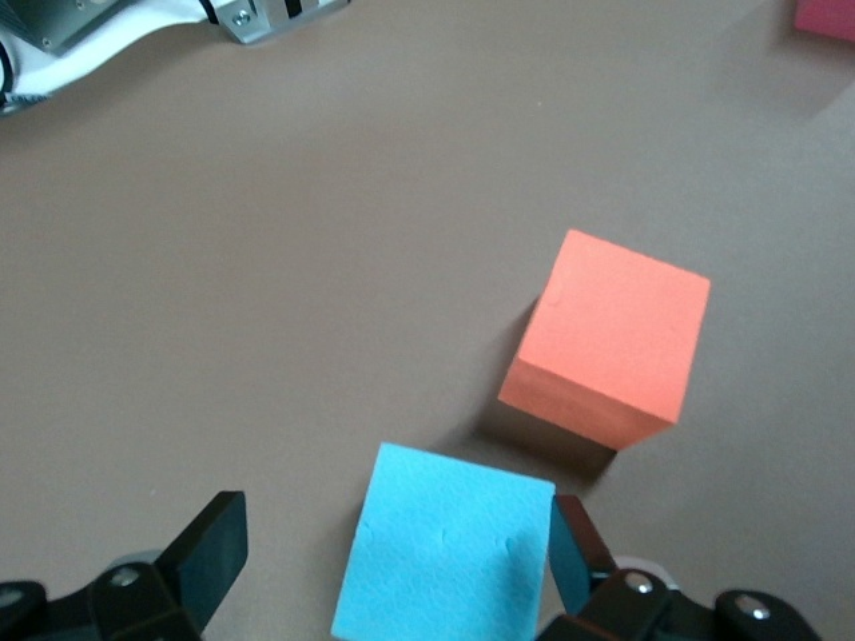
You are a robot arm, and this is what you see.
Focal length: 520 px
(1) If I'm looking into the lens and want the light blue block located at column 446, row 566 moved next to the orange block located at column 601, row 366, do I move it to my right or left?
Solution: left
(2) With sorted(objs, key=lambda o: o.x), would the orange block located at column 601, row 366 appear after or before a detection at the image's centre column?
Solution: after
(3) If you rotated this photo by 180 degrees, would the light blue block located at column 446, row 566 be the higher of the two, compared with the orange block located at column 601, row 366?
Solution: yes
